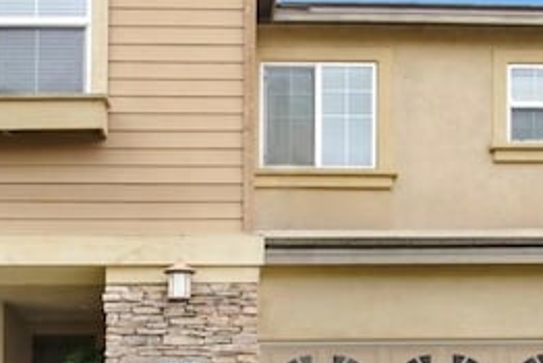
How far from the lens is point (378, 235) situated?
460 inches

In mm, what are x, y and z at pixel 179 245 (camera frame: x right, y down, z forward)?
(-843, 588, 9118)

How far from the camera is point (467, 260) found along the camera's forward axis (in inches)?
407

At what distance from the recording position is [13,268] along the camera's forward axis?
30.1 feet

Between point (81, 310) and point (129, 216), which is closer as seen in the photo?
point (129, 216)

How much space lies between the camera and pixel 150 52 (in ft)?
30.6

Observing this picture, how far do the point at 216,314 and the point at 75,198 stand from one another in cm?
168

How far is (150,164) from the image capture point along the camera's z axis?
30.2 ft

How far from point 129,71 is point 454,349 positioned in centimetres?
445

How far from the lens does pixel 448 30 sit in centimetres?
1221

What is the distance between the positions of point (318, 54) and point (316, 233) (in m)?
2.14

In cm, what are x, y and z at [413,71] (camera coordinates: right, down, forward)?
(168, -130, 1221)

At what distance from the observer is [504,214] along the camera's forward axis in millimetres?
12065

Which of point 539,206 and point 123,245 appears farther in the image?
point 539,206

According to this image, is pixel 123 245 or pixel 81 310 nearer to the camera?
pixel 123 245

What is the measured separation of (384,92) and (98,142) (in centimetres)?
418

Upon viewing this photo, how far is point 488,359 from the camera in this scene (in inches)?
418

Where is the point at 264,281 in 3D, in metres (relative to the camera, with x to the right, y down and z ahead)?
(-0.08, 1.03, 10.35)

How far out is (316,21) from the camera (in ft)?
39.1

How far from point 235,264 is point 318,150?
3151 millimetres

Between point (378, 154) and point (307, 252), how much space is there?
230cm
